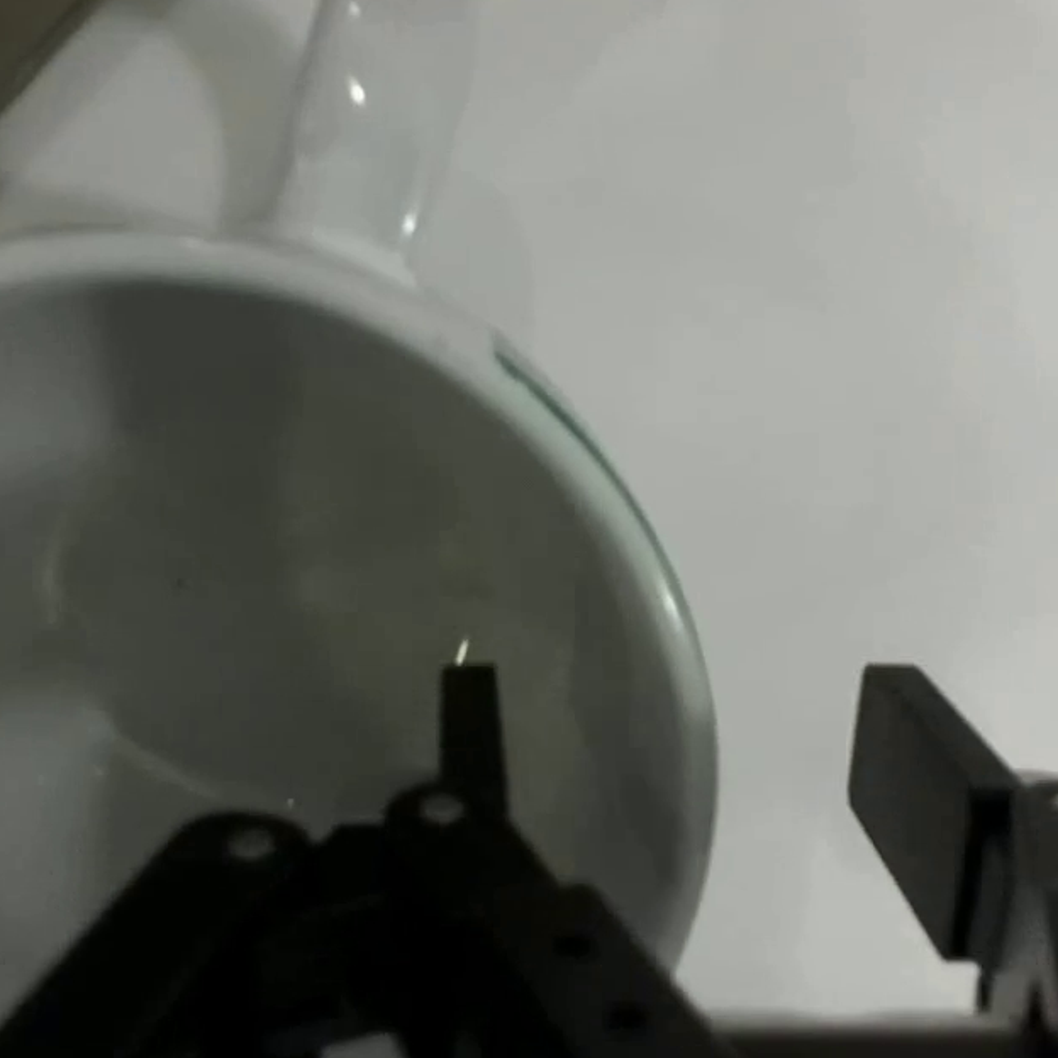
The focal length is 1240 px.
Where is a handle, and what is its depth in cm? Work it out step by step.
Position in the image: (382, 87)
Edges: (298, 102), (452, 138)
Size in pixels = sqrt((452 - 298)^2 + (138 - 102)^2) = 158 px
True size: about 2.4 cm
Depth = focal length * true size / size in pixels = 1240 * 2.4 / 158 = 18.8 cm
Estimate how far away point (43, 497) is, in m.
0.185
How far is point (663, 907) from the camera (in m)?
0.140
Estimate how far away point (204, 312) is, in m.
0.180
